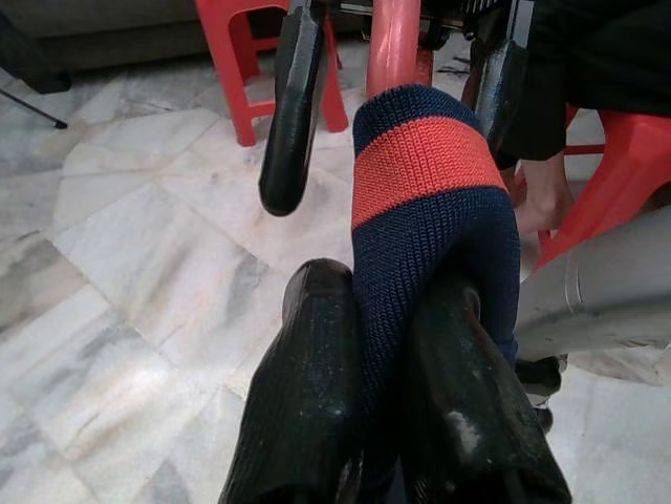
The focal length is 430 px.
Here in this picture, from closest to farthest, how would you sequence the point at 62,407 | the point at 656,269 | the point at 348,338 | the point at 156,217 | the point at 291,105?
the point at 348,338 → the point at 291,105 → the point at 656,269 → the point at 62,407 → the point at 156,217

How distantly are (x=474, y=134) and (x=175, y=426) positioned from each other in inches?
37.88

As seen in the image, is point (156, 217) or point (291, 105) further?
point (156, 217)

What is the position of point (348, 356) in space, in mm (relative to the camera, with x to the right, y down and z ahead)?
(1, 15, 61)

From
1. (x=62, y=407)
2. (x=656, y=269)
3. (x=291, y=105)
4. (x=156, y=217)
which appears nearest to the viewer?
(x=291, y=105)

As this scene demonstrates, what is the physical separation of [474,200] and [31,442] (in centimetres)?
116.0

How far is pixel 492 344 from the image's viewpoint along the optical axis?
0.063 metres

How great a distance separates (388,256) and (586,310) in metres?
0.339

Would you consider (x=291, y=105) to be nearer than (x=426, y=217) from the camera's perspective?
No

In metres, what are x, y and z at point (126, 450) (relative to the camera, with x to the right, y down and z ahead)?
(-0.439, 0.417, 0.868)

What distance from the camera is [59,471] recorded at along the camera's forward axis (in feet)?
2.844

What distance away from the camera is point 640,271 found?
29.7cm

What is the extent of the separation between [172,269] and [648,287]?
1012mm

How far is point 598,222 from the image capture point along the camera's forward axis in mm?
715

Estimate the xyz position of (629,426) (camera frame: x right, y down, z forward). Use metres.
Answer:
(0.547, 0.333, 0.788)

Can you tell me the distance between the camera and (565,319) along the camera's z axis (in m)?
0.366

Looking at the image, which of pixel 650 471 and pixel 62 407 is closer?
pixel 650 471

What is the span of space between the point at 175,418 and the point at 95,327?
329mm

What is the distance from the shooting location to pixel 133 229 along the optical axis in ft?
3.808

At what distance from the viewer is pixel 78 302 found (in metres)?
1.066

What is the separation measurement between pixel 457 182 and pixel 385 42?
4.7 centimetres

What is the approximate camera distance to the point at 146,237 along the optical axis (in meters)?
1.140

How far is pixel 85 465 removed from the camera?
86.5 centimetres
